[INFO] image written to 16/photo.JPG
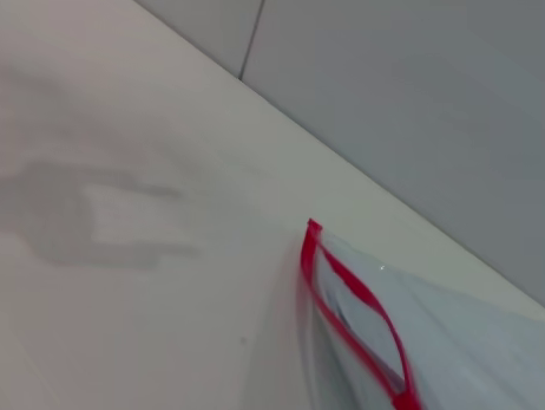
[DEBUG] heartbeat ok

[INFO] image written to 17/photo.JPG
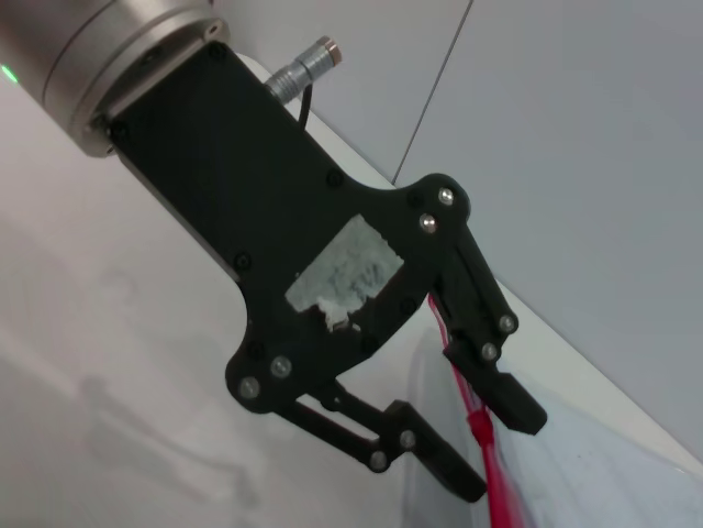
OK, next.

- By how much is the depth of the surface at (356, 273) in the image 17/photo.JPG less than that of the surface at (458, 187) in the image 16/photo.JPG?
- 31.3 cm
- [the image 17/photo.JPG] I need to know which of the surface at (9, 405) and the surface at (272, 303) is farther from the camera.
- the surface at (9, 405)
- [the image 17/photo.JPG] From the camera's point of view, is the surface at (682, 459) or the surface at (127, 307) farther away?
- the surface at (682, 459)
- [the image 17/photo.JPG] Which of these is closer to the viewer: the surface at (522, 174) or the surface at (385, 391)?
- the surface at (385, 391)
